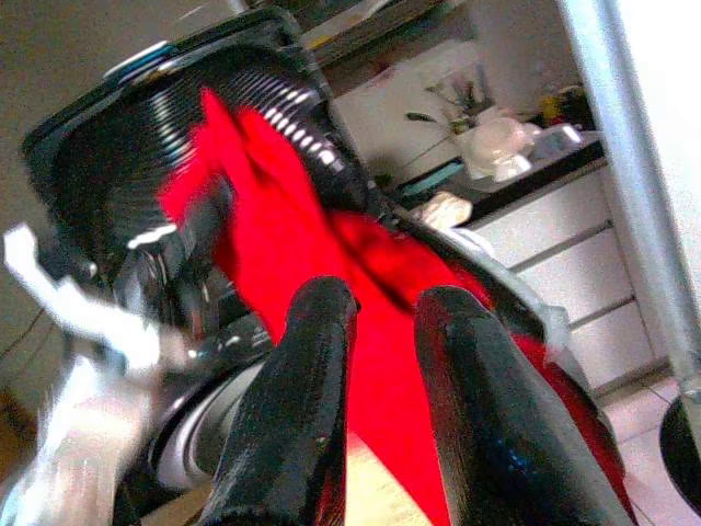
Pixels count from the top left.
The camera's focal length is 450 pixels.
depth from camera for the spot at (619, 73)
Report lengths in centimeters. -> Its depth is about 23.0cm.
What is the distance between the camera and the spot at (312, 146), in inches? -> 25.4in or so.
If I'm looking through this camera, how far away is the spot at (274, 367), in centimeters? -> The spot at (274, 367) sits about 6.7cm away.
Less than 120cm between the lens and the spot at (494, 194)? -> yes
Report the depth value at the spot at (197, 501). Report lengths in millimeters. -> Close to 359mm.
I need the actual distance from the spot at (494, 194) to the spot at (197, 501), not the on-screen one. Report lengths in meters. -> Estimated: 0.748m.
